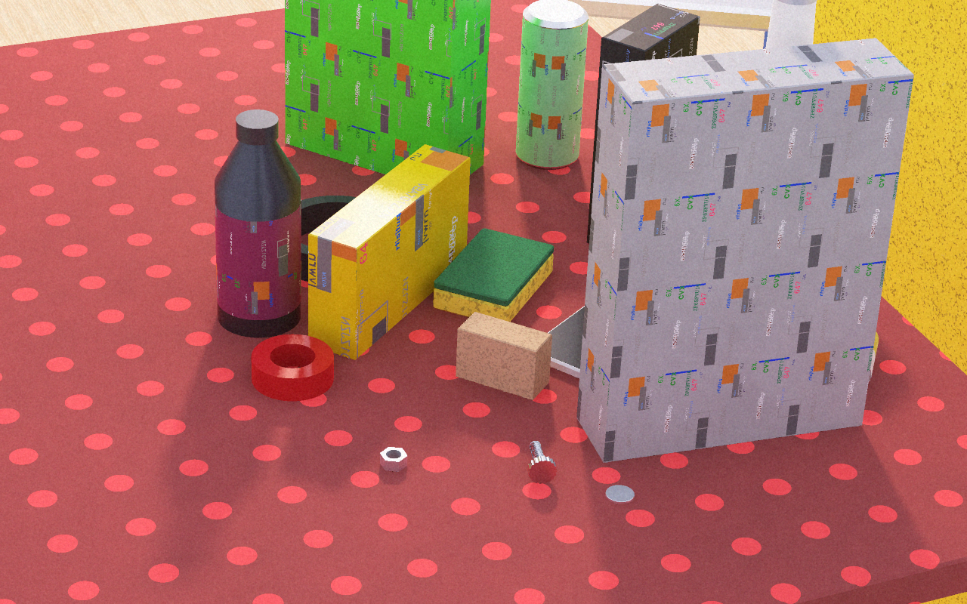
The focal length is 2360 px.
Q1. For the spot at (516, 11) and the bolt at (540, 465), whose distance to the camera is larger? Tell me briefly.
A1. My answer is the spot at (516, 11).

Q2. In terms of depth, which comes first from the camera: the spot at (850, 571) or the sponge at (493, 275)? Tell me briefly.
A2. The spot at (850, 571) is nearer the lens.

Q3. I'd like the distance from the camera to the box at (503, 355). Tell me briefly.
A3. I'd say 165 cm.

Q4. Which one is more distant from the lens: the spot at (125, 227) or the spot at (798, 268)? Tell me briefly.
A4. The spot at (125, 227) is the farther one.

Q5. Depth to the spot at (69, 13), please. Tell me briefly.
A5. Close to 399 cm.

